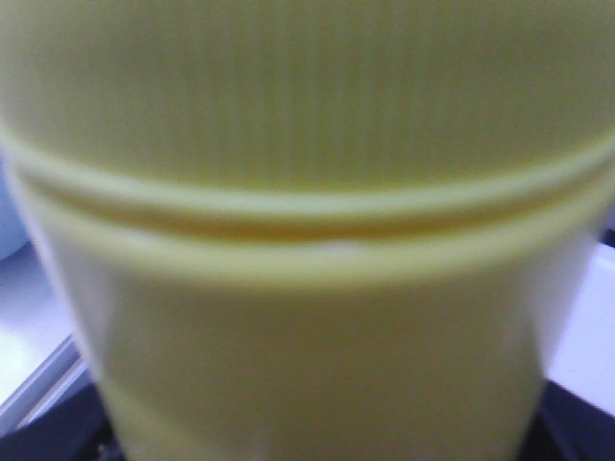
Q: Is the spot at pixel (452, 339) more distant from the camera than 5 cm?
A: Yes.
Q: Which sits in front relative to the camera, the spot at pixel (408, 28) or the spot at pixel (486, 257)?
A: The spot at pixel (408, 28).
Q: Along the optical axis, what's the offset from the spot at pixel (266, 209) to the spot at pixel (596, 125) (cm)?
A: 6.4 cm.
Q: In terms of distance from the camera, by what margin does the spot at pixel (35, 69) exceed the spot at pixel (134, 287) (cm)?
A: 2.3 cm.
Q: Please give distance of the spot at pixel (596, 125) from the spot at pixel (486, 257). (in cm)
A: 6.4 cm.
Q: Estimate the true distance between the spot at pixel (266, 209) and the spot at pixel (408, 28). (in cm)
A: 4.0 cm.
